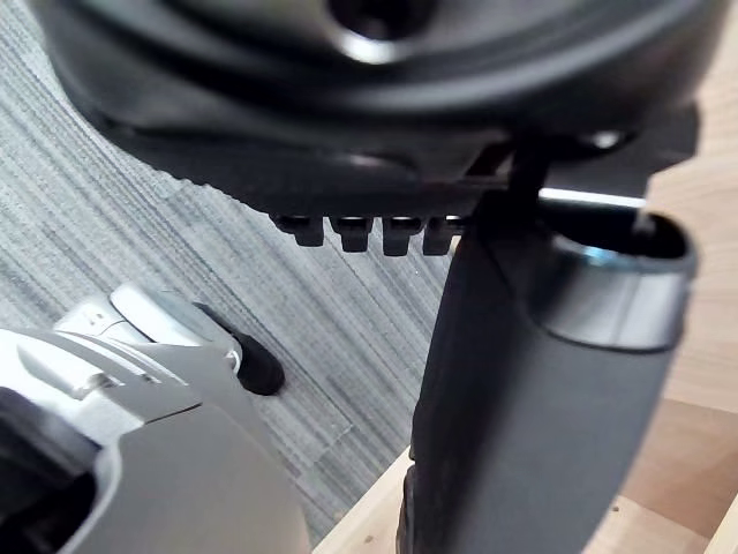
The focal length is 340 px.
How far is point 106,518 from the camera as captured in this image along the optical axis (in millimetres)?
79

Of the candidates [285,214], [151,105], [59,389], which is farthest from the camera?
[59,389]

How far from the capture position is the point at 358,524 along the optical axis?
632mm

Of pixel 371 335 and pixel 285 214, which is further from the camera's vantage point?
pixel 371 335

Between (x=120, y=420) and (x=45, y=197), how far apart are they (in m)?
0.58

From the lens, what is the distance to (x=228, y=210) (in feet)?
1.88

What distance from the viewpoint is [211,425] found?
0.411 ft

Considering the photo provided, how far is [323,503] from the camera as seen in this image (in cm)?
65.6

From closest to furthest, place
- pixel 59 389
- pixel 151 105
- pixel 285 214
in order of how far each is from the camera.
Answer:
pixel 151 105 < pixel 285 214 < pixel 59 389

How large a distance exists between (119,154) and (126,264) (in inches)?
6.50

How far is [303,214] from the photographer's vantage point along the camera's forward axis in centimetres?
8.2

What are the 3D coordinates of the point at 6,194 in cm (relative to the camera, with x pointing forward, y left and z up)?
(46.6, 52.4, 13.8)

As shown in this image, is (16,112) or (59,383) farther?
(16,112)

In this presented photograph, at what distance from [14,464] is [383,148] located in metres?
0.11

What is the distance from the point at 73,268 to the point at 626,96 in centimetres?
66.5

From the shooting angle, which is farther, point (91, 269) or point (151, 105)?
point (91, 269)

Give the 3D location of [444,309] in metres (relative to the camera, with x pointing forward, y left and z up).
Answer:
(0.078, -0.014, -0.003)

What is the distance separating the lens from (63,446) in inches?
3.58

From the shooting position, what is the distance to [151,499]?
8.9 centimetres

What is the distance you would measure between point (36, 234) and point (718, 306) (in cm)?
84.0

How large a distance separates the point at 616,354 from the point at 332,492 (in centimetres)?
73.3

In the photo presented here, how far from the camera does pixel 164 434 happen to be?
0.349 feet

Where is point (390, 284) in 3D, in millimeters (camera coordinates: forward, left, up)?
(687, -12, 20)
